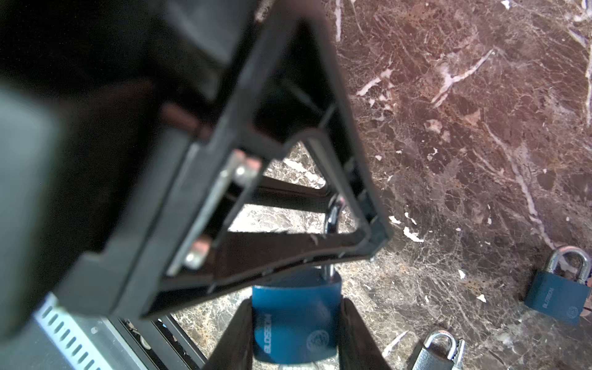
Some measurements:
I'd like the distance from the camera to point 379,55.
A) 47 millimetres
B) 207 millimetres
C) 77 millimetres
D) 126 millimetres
B
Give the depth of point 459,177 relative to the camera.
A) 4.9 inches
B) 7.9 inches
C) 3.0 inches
B
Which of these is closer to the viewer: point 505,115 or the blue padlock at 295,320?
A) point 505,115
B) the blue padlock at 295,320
B
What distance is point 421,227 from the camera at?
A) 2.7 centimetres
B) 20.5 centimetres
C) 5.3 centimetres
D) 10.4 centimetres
B
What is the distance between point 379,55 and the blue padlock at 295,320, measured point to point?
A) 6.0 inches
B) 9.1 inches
B
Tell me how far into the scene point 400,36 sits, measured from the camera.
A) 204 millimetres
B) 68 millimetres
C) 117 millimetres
A
